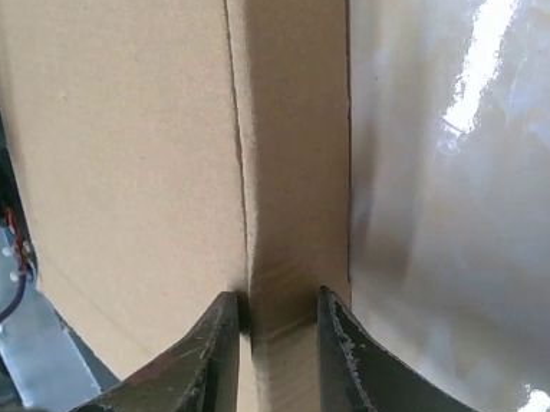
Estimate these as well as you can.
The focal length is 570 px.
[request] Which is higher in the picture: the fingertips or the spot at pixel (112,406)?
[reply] the fingertips
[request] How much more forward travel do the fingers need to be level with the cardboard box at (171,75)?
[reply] about 3.6cm
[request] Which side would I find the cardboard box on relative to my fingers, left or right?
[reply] left
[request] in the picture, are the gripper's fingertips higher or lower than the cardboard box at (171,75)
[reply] lower
